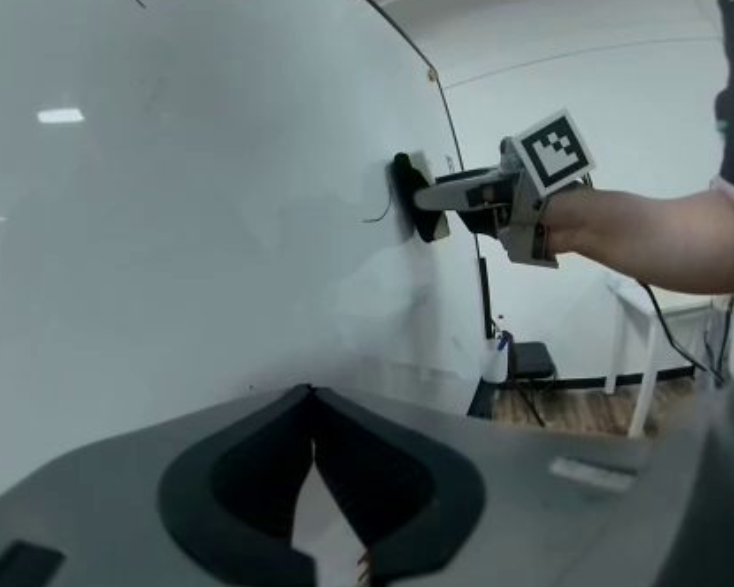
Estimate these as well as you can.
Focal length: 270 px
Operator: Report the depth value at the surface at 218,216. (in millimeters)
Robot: 129
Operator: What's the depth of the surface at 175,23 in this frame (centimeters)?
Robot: 8.7
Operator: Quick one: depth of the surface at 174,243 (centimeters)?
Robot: 10.8
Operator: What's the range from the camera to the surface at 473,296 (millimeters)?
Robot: 685
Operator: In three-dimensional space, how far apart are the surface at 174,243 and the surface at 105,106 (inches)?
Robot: 3.1
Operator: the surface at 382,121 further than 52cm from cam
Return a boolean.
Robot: false
